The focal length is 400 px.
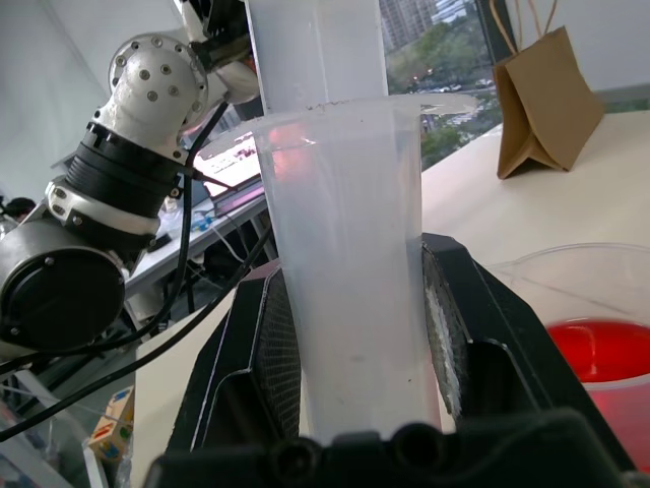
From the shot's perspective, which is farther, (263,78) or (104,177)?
(104,177)

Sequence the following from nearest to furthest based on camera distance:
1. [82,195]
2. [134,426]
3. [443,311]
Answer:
[443,311] < [82,195] < [134,426]

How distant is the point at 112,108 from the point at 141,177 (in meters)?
0.04

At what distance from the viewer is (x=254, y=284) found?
0.277ft

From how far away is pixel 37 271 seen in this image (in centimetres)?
22.1

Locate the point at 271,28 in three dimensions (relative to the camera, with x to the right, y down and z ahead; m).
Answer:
(-0.010, -0.044, 0.081)

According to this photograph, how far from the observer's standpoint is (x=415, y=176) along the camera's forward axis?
8.3 cm

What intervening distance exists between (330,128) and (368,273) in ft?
0.10

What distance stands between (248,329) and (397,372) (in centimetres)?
3.8

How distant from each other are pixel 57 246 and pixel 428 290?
225 mm

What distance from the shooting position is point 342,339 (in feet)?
0.28

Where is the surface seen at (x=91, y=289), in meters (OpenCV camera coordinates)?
(-0.139, 0.028, 0.244)

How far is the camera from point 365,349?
0.284ft

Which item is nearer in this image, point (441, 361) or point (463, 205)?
point (441, 361)

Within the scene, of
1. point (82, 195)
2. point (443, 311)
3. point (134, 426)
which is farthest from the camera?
point (134, 426)

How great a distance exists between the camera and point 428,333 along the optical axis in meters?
0.09

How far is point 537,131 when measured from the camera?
48.9cm

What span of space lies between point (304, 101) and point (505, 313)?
2.19 inches

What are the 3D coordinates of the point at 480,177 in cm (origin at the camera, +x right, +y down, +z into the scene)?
(24.2, -10.0, 59.9)

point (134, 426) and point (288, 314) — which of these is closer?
point (288, 314)

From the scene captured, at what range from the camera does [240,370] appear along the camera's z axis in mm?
62

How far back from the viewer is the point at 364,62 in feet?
0.27

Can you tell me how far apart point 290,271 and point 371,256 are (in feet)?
0.06
